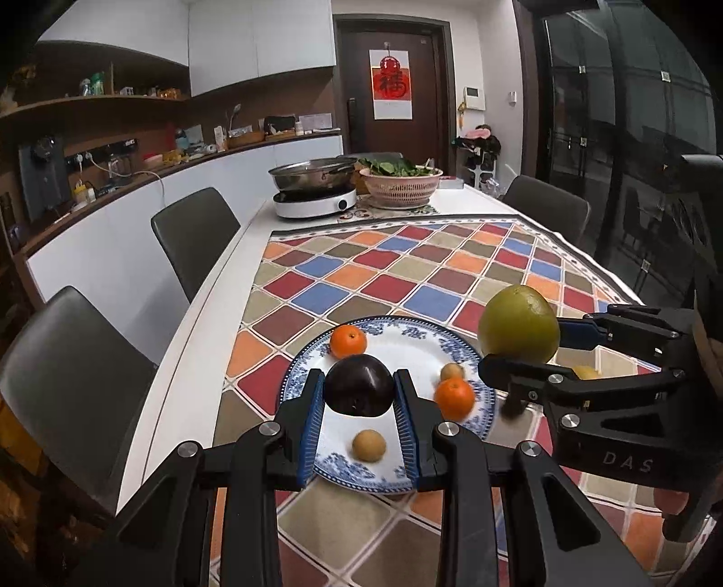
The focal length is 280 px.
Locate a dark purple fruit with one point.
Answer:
(359, 391)

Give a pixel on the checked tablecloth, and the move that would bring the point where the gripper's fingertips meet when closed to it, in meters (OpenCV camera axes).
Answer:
[407,271], offset (0.084, -0.096, 0.341)

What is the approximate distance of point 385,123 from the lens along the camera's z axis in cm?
195.5

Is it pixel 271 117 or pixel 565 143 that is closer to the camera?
pixel 565 143

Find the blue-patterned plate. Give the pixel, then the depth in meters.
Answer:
(457, 350), 0.300 meters

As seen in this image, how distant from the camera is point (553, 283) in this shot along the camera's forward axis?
1.371 feet

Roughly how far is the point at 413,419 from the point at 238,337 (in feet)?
1.092

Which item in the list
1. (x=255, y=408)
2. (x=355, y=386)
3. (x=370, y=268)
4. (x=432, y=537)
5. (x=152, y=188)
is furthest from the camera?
(x=152, y=188)

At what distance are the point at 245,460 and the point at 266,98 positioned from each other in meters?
2.276

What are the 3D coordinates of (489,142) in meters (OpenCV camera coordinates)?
(1.016, -1.283, 1.704)

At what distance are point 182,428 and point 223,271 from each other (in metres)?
0.372

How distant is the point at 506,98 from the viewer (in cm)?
142.0

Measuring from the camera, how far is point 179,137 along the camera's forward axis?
5.000ft

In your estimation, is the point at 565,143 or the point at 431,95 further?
the point at 431,95

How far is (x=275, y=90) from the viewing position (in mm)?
1526

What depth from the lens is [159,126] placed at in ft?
4.206

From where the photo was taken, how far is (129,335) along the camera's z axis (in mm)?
723

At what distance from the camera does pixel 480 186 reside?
1917 mm

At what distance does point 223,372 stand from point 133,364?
470 mm

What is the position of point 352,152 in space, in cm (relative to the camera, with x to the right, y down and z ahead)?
(-4.9, -130.0, 207.6)
